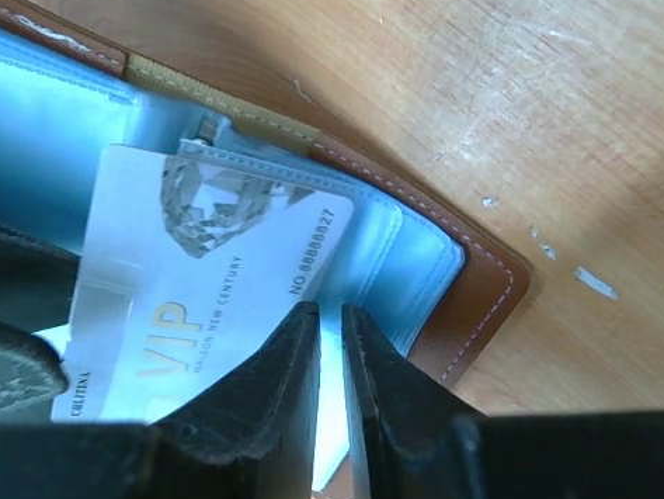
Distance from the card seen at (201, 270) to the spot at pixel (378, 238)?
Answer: Approximately 4.0 centimetres.
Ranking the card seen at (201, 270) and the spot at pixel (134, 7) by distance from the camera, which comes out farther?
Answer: The farther one is the spot at pixel (134, 7).
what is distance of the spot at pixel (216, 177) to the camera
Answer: 12.7 centimetres or so.
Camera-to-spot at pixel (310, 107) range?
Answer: About 14.5 centimetres.
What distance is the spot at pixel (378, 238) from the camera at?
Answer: 13.6 centimetres or so.
